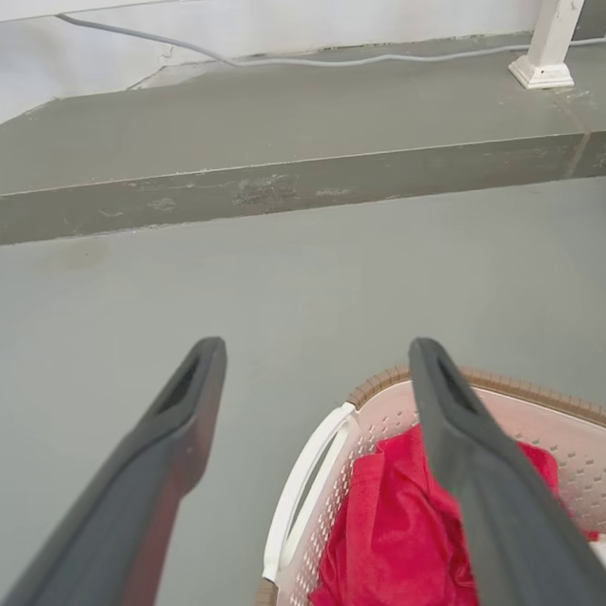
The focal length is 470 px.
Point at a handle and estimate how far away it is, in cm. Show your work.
Pixel: (290, 515)
Edge pixels: (263, 577), (338, 407)
Apparent size = sqrt((338 - 263)^2 + (577 - 407)^2) = 186 px
True size ≈ 10.5 cm
Depth = focal length * true size / apparent size = 470 * 10.5 / 186 = 26.5 cm
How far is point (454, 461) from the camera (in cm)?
8.1
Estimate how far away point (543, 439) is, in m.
0.326
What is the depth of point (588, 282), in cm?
53.6
